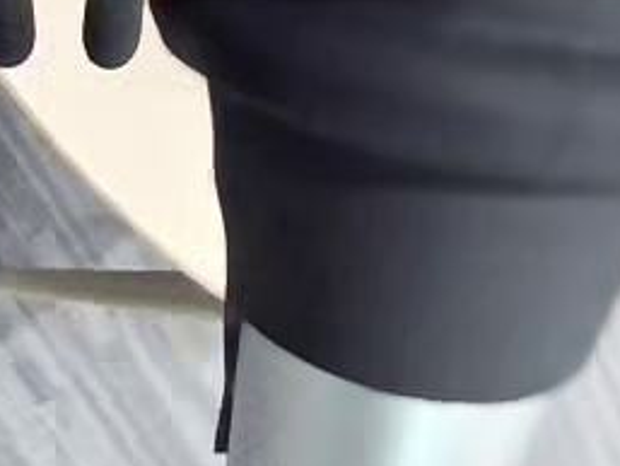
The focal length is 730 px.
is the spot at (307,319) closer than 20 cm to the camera Yes
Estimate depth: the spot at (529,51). ~5.7 cm
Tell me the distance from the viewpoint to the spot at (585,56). ~5.8 cm
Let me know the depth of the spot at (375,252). ~6.7 cm
